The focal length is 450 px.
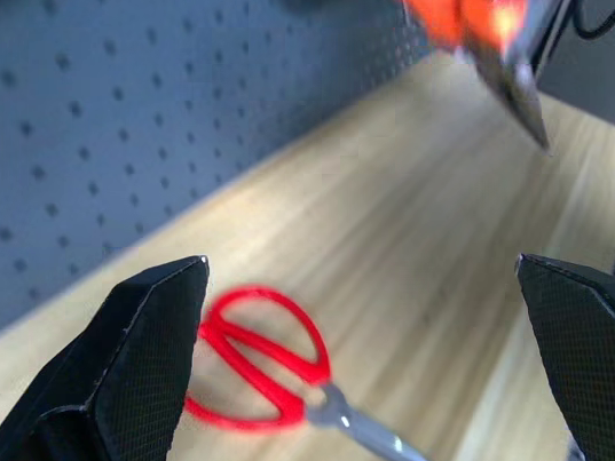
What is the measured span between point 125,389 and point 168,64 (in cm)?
22.9

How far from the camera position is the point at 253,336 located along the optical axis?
26.1 cm

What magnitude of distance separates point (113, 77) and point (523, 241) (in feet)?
1.031

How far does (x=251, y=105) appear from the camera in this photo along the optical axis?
0.336 m

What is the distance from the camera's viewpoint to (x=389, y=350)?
272mm

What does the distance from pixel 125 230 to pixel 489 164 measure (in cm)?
33.2

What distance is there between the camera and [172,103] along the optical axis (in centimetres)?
27.2

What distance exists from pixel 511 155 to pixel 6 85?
1.388ft

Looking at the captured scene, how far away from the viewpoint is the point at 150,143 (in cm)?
27.7

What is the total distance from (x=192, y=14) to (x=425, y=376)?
0.247 meters

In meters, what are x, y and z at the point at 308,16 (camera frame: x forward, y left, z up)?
(0.337, -0.001, 0.161)

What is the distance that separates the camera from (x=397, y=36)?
19.46 inches

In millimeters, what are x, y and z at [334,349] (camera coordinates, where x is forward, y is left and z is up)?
(268, -16, -71)

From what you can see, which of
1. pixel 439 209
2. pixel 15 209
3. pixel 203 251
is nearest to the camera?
pixel 15 209

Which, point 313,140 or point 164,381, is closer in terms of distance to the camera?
point 164,381

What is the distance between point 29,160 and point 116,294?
185 mm

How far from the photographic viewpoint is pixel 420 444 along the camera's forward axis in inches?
9.21

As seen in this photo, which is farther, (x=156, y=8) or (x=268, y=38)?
(x=268, y=38)

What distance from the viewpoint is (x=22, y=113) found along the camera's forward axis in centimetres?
21.0

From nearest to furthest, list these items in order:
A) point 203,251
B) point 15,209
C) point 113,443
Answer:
1. point 113,443
2. point 15,209
3. point 203,251

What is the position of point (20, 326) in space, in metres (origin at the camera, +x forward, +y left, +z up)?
(0.254, 0.161, -0.054)

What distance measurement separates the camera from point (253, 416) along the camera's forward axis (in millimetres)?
235

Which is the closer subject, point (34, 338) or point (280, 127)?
point (34, 338)
